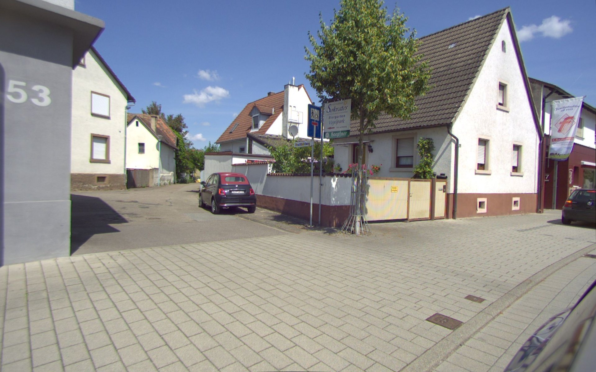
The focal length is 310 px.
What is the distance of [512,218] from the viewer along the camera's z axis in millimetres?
12707

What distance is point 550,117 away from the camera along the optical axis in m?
16.6

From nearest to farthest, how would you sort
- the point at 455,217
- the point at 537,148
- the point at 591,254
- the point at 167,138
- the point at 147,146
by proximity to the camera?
the point at 591,254
the point at 455,217
the point at 537,148
the point at 147,146
the point at 167,138

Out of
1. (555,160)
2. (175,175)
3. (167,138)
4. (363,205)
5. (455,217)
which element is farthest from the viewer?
(175,175)

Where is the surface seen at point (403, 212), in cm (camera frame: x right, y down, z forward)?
(378, 100, 1064)

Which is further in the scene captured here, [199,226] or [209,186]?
[209,186]

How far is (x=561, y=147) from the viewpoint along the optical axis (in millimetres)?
15402

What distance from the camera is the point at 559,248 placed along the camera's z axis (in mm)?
7235

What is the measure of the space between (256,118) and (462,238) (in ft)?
68.8

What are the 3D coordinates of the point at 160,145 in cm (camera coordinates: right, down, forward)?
(-1326, -351, 3065)

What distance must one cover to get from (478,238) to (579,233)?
428cm

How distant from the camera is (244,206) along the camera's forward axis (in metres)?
11.9

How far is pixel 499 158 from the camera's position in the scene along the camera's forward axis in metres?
13.6

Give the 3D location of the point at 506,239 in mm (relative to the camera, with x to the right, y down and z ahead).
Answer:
(5519, 1435, 7989)

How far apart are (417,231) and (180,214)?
7625 mm

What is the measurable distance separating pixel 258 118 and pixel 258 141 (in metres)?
4.45

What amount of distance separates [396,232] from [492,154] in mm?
7805

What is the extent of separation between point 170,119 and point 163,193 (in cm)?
2890

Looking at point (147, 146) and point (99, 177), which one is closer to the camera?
point (99, 177)

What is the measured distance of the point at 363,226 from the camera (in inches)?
358

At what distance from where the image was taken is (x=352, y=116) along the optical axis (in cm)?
954

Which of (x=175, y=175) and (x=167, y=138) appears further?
(x=175, y=175)

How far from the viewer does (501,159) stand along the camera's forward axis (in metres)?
13.7
